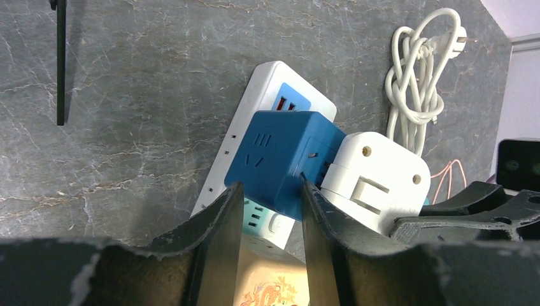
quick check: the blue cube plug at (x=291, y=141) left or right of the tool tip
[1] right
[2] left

1

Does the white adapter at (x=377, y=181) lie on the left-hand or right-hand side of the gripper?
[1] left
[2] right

2

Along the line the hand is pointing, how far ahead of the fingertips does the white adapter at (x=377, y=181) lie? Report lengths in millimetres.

9 millimetres

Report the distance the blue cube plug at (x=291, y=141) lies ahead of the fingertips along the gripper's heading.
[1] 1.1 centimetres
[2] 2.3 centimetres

2

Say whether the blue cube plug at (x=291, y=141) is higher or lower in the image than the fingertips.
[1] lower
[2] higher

2

